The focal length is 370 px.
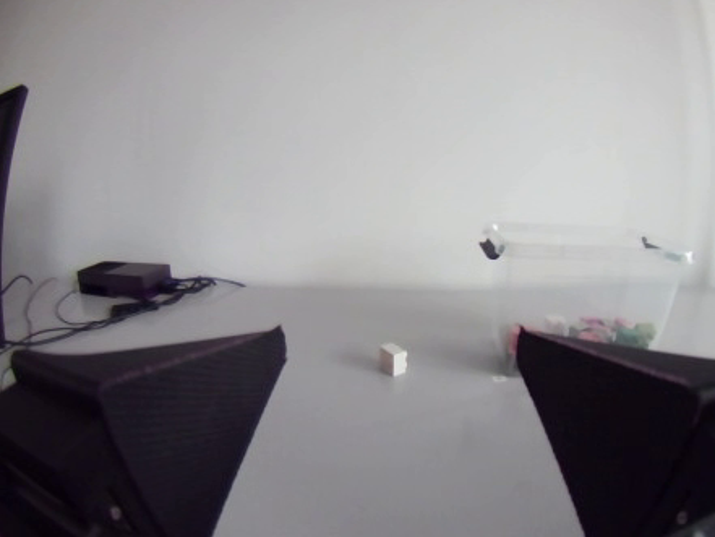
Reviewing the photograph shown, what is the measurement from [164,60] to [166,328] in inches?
25.72

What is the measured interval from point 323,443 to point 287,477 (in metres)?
0.06

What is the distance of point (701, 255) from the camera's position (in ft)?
2.38

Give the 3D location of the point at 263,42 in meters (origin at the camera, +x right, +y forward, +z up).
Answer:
(-0.230, 0.707, 0.505)

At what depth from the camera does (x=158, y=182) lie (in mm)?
809

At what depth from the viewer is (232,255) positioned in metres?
0.84

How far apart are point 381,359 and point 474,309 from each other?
0.28 meters

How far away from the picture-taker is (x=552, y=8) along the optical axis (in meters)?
0.62

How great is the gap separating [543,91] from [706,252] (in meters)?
0.71

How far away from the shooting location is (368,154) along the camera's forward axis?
2.473ft

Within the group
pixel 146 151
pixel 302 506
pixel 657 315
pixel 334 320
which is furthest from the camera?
pixel 146 151

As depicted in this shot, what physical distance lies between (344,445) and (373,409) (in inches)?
2.65

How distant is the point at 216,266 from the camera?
848 millimetres

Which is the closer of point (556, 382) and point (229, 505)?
point (556, 382)

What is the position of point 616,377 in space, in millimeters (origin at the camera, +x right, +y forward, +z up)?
(47, 54, -21)

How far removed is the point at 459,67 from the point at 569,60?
0.28 metres

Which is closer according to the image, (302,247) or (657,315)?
(657,315)

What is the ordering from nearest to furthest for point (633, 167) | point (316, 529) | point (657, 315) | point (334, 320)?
point (316, 529), point (657, 315), point (334, 320), point (633, 167)

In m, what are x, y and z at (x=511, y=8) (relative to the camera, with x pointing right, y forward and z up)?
(0.338, 0.633, 0.594)

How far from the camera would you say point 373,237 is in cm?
79.8

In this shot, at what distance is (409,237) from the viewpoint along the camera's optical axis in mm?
791

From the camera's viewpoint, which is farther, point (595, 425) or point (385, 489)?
point (385, 489)

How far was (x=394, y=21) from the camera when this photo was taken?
0.67 metres
